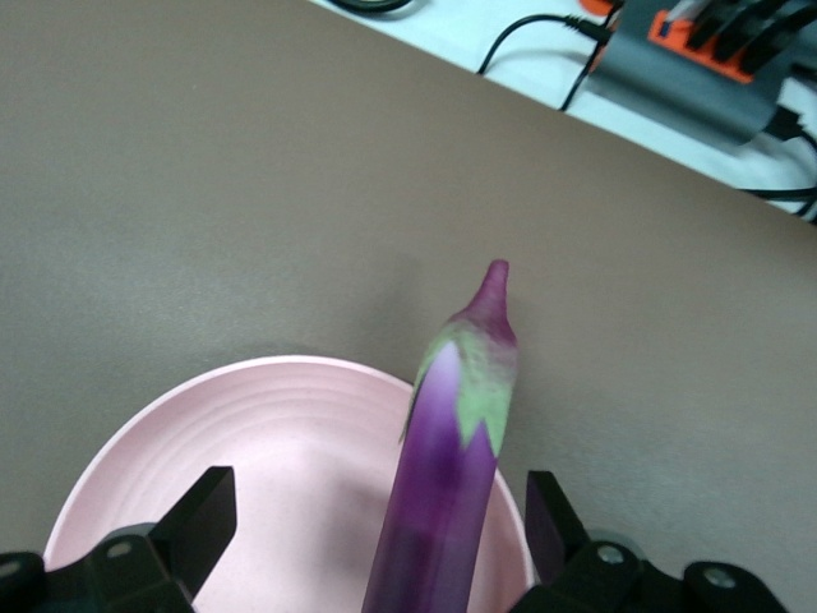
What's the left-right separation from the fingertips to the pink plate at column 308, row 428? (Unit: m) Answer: Close to 0.037 m left.
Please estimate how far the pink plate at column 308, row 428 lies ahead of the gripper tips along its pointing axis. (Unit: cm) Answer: Looks like 6.2 cm.
